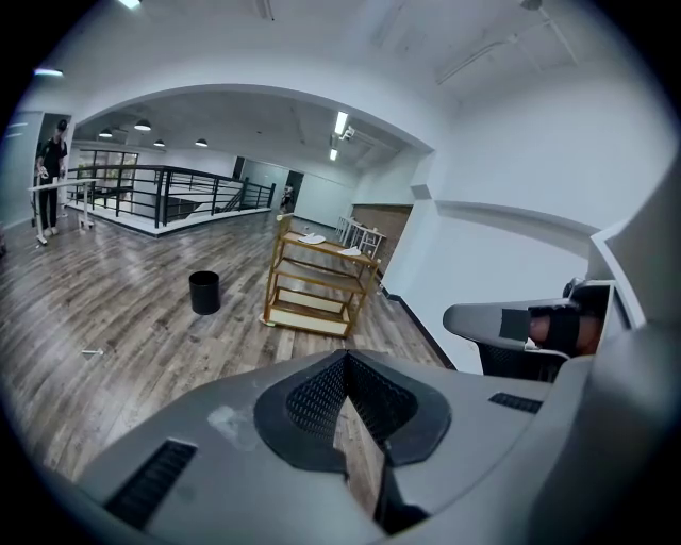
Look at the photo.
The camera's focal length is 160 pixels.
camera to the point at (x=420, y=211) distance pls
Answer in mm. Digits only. 1995
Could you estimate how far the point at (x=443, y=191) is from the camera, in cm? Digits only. 169.1
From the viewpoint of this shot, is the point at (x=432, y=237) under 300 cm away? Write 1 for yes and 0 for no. 1
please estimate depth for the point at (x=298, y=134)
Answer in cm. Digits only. 460.4
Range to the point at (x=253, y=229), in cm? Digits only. 330.5
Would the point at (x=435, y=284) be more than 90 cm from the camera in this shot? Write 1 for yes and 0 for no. 1
